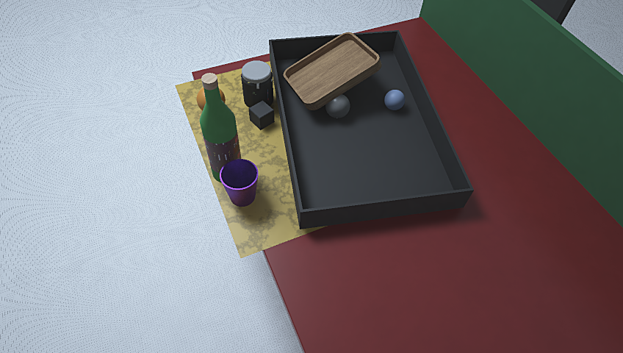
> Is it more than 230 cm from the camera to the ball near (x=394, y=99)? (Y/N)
N.
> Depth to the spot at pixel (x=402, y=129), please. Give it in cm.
118.4 cm.
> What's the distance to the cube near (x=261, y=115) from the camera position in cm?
113.3 cm.
